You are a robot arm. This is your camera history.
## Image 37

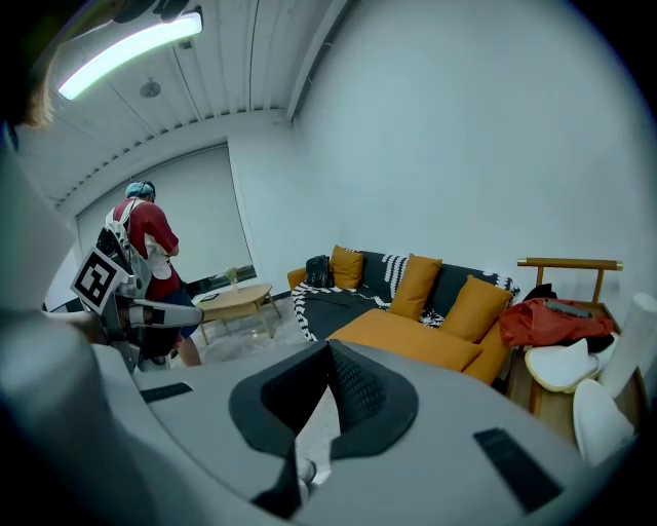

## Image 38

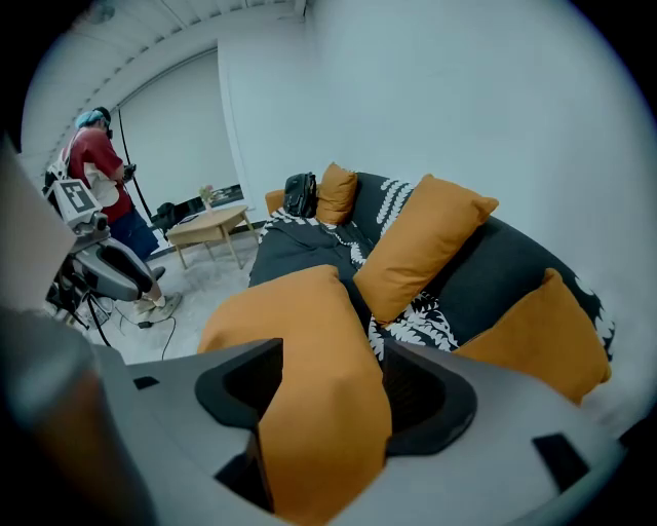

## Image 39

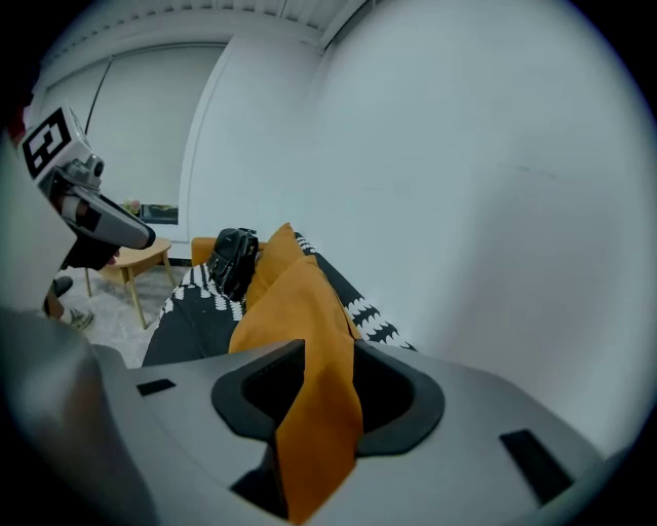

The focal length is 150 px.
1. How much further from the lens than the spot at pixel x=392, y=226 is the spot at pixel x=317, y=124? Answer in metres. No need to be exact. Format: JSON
{"answer_m": 0.5}
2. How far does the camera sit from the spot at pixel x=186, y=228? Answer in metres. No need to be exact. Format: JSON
{"answer_m": 1.2}
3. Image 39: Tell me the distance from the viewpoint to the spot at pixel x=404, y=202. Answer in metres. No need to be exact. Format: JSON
{"answer_m": 0.3}
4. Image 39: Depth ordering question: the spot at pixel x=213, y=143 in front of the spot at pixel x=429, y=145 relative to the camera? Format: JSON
{"answer": false}
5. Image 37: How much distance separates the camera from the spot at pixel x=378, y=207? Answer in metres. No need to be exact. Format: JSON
{"answer_m": 1.0}
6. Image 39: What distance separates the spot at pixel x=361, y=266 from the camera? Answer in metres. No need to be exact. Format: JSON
{"answer_m": 0.4}
